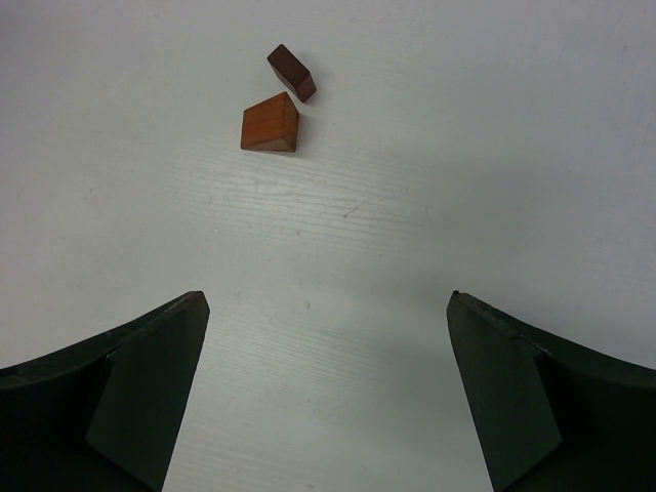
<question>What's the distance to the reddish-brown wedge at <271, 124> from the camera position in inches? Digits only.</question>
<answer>10.3</answer>
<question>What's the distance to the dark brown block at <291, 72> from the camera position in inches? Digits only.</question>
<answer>10.3</answer>
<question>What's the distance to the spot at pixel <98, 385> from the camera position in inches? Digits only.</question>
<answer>3.2</answer>
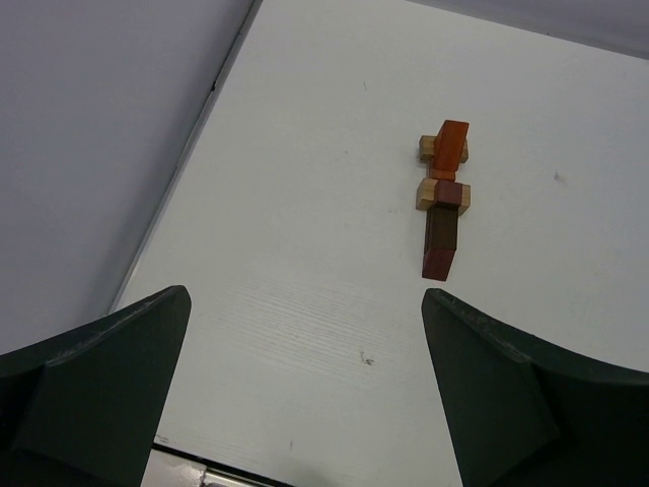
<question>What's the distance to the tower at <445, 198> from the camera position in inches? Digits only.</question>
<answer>18.2</answer>
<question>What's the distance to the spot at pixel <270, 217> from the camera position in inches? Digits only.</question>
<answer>19.3</answer>
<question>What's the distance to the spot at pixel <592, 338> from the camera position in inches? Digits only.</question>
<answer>17.7</answer>
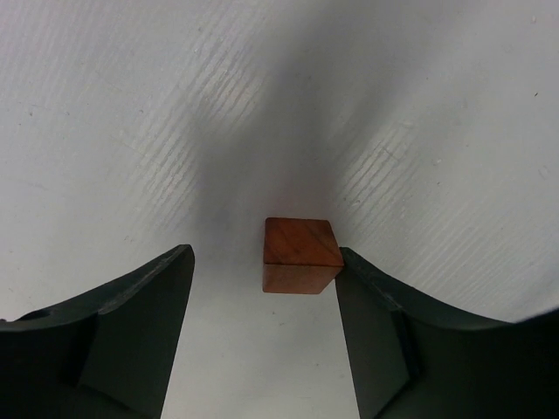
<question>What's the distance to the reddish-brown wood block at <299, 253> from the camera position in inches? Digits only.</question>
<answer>5.4</answer>
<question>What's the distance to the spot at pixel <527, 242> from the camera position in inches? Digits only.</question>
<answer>6.5</answer>
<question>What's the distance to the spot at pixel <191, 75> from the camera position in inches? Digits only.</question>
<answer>5.3</answer>
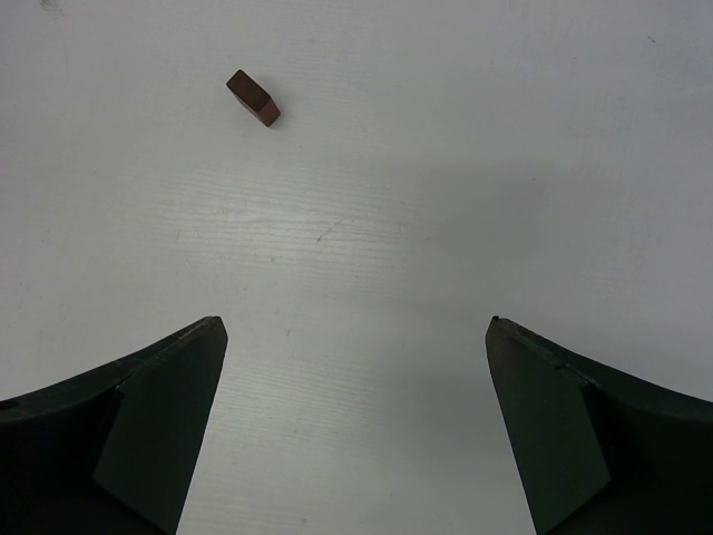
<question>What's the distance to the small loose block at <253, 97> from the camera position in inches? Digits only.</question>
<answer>11.1</answer>
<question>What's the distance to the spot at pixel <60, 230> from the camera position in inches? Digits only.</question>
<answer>12.5</answer>
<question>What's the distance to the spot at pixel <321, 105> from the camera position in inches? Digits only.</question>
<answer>12.1</answer>
